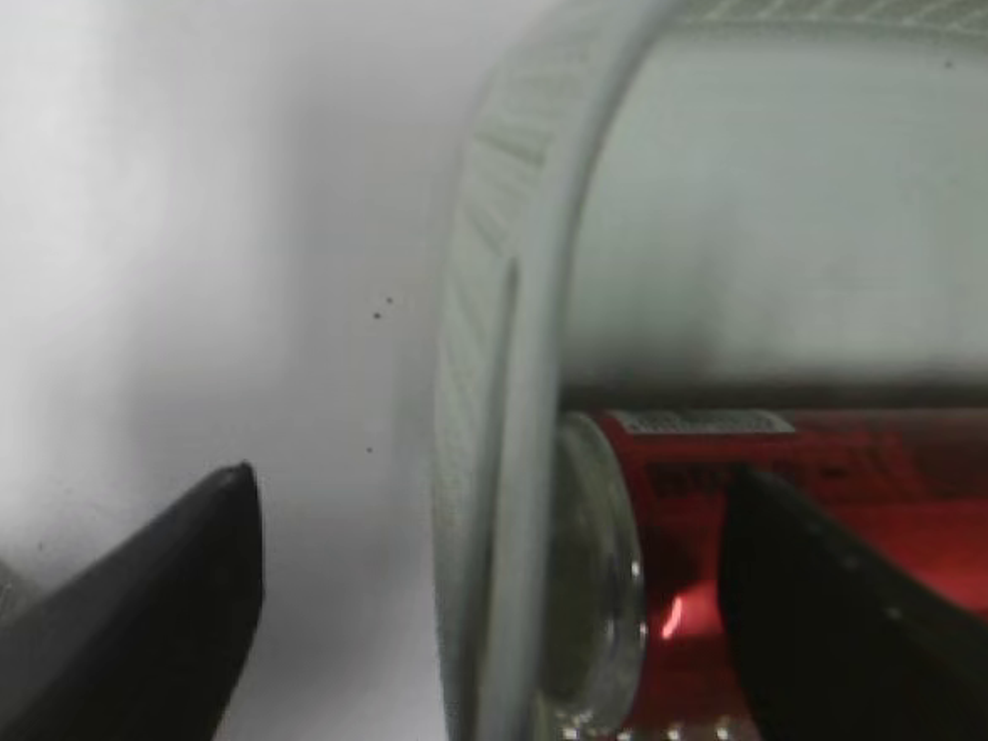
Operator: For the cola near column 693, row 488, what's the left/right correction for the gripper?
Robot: right 31mm
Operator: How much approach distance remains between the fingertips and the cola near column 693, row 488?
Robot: 9mm
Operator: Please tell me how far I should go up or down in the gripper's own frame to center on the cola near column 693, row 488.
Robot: up 3mm
